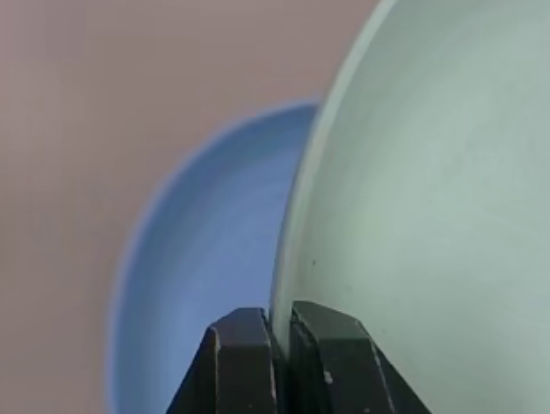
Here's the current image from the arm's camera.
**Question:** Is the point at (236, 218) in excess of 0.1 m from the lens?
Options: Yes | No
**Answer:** Yes

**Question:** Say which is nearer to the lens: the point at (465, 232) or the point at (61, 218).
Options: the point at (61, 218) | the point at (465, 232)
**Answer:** the point at (465, 232)

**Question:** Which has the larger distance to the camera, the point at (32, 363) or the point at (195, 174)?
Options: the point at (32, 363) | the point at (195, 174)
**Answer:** the point at (195, 174)

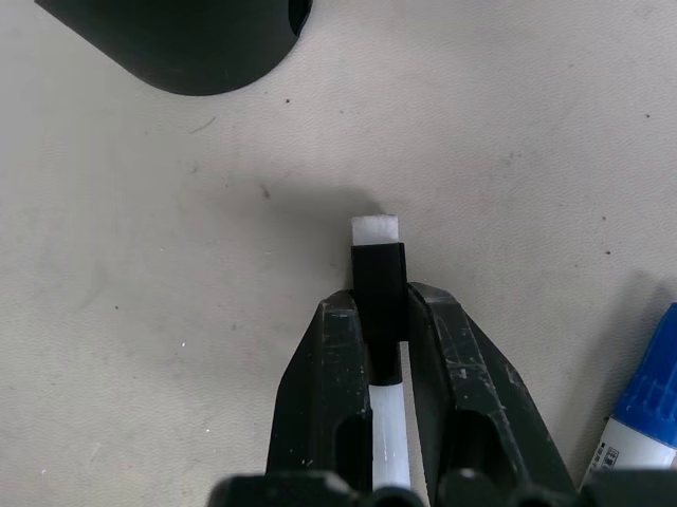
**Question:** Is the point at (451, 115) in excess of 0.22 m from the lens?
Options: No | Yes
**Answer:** No

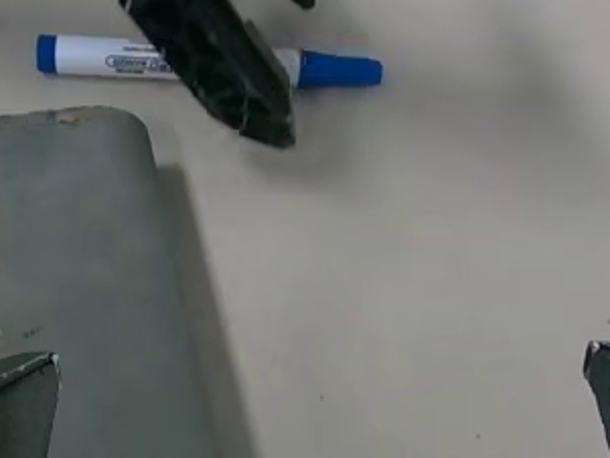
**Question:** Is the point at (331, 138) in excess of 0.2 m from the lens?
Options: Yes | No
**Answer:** Yes

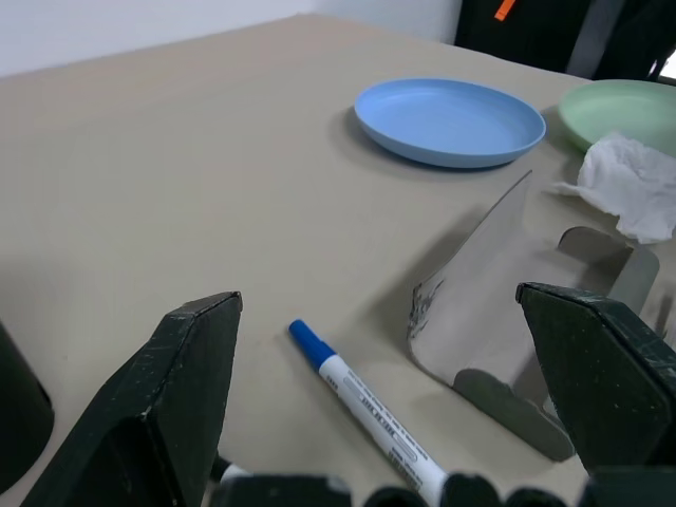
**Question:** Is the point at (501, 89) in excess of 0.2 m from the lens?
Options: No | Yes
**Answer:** Yes

